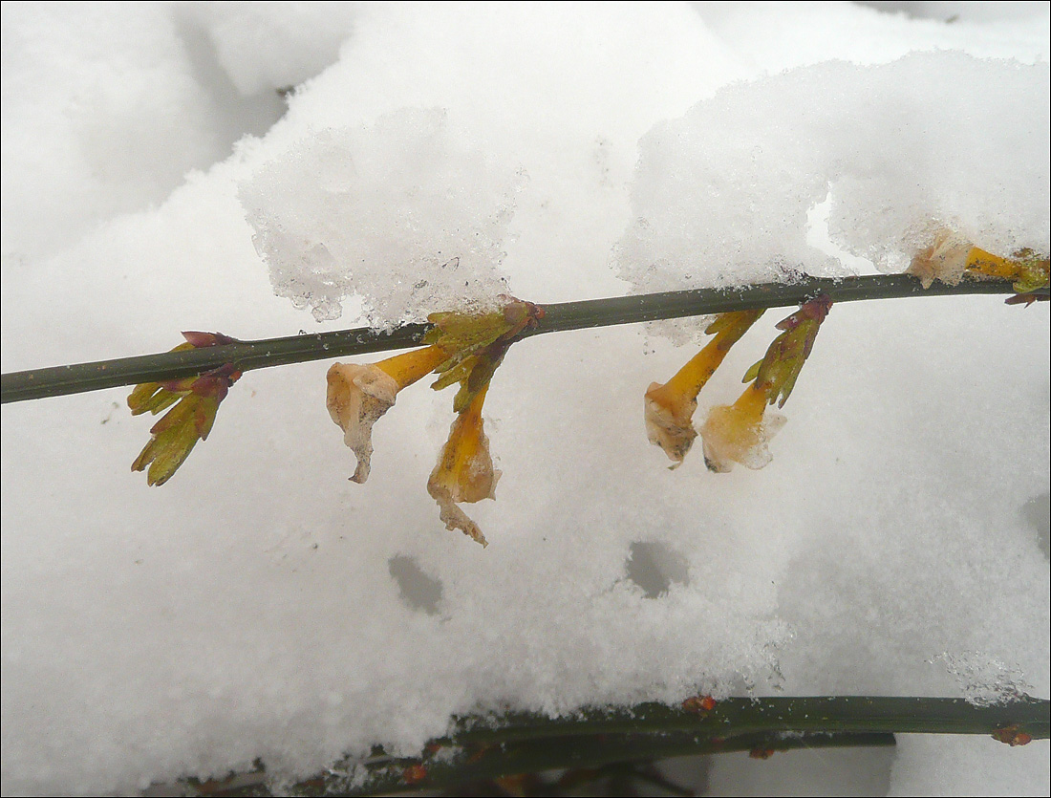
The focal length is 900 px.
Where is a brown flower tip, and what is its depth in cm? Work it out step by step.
Location: (464, 469)
Edges: (456, 528), (483, 387)
Span in pixels = √((483 - 456)² + (528 - 387)²) = 144 px
Real span ≈ 1.7 cm
Depth = focal length · real span / span in pixels = 900 · 1.7 / 144 = 10.6 cm
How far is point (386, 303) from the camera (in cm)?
10.1
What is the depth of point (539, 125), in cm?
14.2
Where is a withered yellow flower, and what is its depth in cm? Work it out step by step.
Location: (453, 365)
Edges: (363, 481), (505, 297)
Span in pixels = √((505 - 363)² + (481 - 297)²) = 232 px
Real span ≈ 2.6 cm
Depth = focal length · real span / span in pixels = 900 · 2.6 / 232 = 10.1 cm
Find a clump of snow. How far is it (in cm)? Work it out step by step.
Location: (385, 220)
Edges: (248, 220), (511, 218)
Span in pixels = √((511 - 248)² + (220 - 218)²) = 263 px
Real span ≈ 3.0 cm
Depth = focal length · real span / span in pixels = 900 · 3.0 / 263 = 10.3 cm
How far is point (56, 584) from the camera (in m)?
0.132
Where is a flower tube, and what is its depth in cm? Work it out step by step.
Location: (689, 385)
Edges: (654, 443), (737, 312)
Span in pixels = √((737 - 654)² + (443 - 312)²) = 155 px
Real span ≈ 1.9 cm
Depth = focal length · real span / span in pixels = 900 · 1.9 / 155 = 11.0 cm
